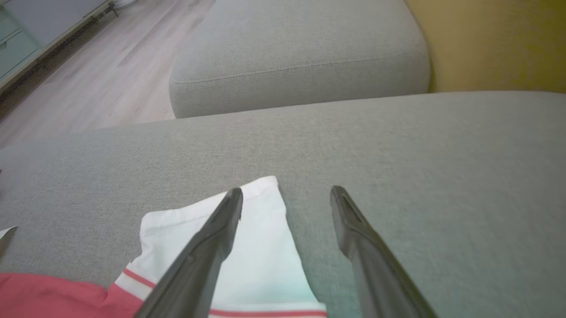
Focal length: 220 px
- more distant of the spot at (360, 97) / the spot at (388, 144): spot at (360, 97)
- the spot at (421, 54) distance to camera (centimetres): 39
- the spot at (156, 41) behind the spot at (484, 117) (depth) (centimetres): 134
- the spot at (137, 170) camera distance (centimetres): 26
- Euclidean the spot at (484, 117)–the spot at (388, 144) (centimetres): 11
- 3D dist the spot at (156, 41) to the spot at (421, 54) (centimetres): 183
